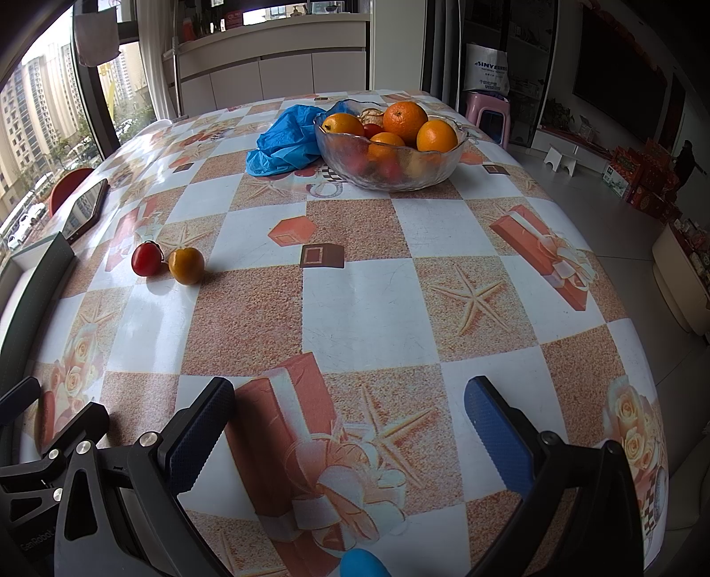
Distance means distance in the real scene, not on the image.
What is the direct line distance between the spot at pixel (x=421, y=307) and the spot at pixel (x=211, y=416)?
10.9 cm
How far back from the lens is the spot at pixel (x=271, y=463)?
9.4 cm
From the camera's viewpoint, is the spot at pixel (x=539, y=476) closer in than the spot at pixel (x=366, y=420)?
Yes
Looking at this photo, what's the depth of the spot at pixel (x=421, y=307)?
13.7 cm
The spot at pixel (x=283, y=350) further away than the spot at pixel (x=211, y=416)?
Yes
Can you tell how far the spot at pixel (x=401, y=521) is from the camera?
7.9 cm
